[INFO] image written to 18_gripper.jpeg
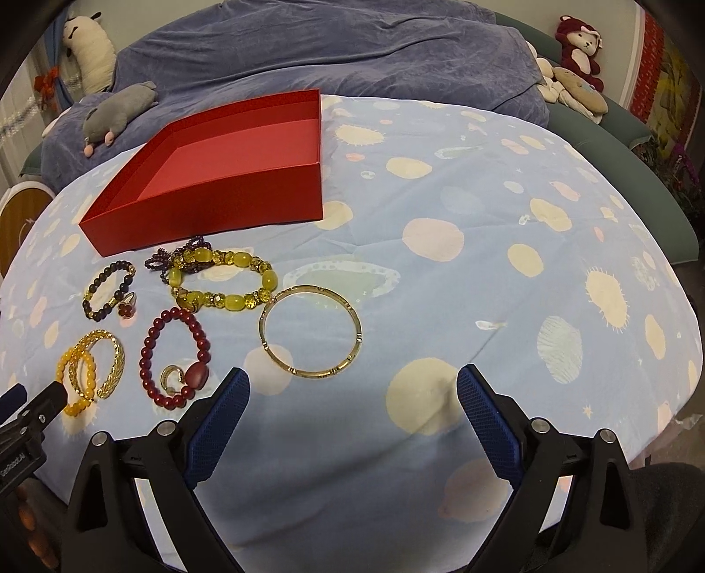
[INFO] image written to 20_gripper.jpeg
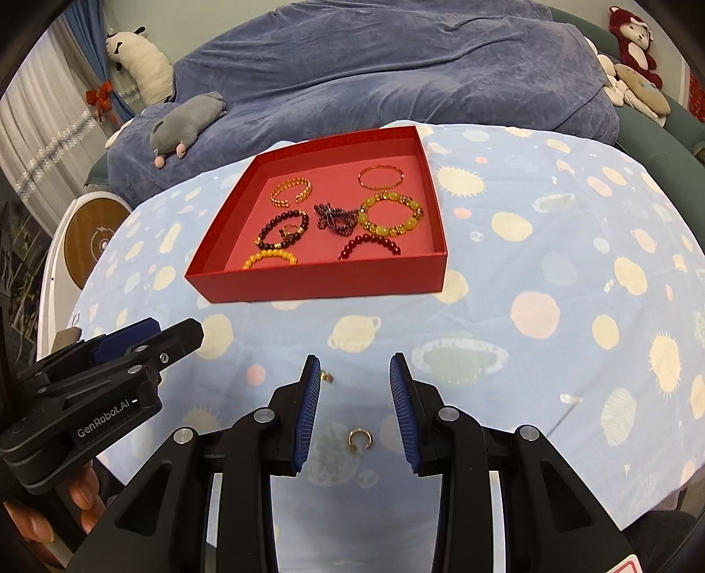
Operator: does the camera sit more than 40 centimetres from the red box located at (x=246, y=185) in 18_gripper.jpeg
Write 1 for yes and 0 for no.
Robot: 0
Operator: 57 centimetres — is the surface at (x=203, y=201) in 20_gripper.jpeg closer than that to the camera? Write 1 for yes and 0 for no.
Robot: 1
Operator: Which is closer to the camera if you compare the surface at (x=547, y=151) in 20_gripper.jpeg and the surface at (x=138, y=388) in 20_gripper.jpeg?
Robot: the surface at (x=138, y=388) in 20_gripper.jpeg
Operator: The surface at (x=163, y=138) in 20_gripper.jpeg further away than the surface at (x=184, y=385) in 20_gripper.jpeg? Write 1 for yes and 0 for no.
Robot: 1
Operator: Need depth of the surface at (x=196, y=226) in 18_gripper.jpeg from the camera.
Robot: approx. 18.7 centimetres
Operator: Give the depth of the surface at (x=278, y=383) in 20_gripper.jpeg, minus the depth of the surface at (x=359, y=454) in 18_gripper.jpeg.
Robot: 9.3 centimetres
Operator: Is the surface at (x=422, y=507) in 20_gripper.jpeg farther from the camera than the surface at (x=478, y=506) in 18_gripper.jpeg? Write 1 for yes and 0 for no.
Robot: 1
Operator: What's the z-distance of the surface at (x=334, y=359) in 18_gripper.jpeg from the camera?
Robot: approx. 14.3 centimetres
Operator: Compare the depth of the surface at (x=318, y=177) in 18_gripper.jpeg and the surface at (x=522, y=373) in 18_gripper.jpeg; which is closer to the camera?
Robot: the surface at (x=522, y=373) in 18_gripper.jpeg
